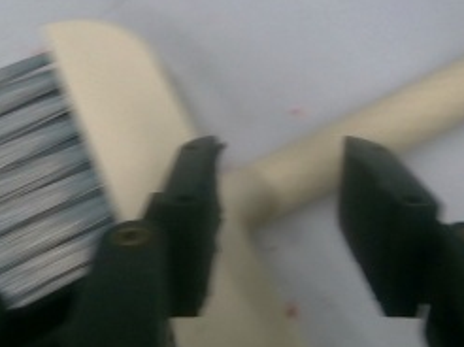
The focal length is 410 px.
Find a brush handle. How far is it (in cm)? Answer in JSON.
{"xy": [293, 176], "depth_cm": 12.8}
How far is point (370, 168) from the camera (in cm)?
8.7
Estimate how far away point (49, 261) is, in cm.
11.6
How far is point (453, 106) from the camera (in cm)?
15.5
